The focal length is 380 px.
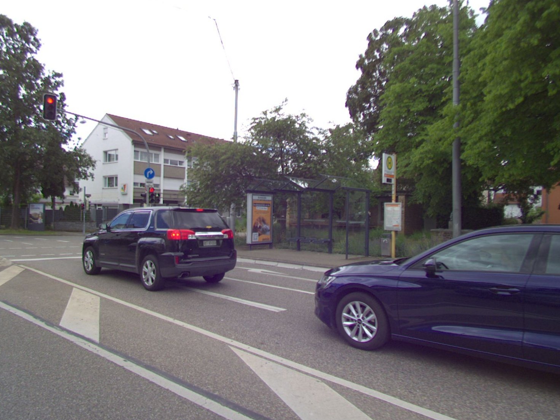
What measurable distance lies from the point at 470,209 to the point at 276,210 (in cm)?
1460

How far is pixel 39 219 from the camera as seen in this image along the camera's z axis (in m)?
32.4

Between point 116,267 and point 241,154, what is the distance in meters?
8.27

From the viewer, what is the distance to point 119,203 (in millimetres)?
41209

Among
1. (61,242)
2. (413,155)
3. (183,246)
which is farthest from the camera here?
(61,242)

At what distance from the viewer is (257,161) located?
54.3ft

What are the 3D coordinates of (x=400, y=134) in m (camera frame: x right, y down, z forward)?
(7.54, -4.60, 24.72)

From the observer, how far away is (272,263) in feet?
40.9

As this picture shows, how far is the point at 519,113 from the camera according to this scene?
12.5 metres

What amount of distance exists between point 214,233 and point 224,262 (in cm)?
65

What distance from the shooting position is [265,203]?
632 inches

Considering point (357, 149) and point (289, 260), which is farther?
point (357, 149)

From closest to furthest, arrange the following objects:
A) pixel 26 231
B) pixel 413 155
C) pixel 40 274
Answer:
pixel 40 274
pixel 413 155
pixel 26 231

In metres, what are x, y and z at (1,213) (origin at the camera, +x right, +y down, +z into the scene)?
(-27.11, 0.36, 34.71)

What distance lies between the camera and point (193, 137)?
5408 cm

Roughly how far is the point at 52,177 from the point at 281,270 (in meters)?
27.5

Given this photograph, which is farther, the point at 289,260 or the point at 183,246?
the point at 289,260

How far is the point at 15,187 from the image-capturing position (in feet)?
101

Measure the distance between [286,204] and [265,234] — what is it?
6.86ft

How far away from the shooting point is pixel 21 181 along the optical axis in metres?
30.4

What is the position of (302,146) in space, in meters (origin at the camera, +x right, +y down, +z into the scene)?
(1.02, -2.94, 18.34)

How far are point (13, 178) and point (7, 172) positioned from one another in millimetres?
4836

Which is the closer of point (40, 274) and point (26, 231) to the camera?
point (40, 274)
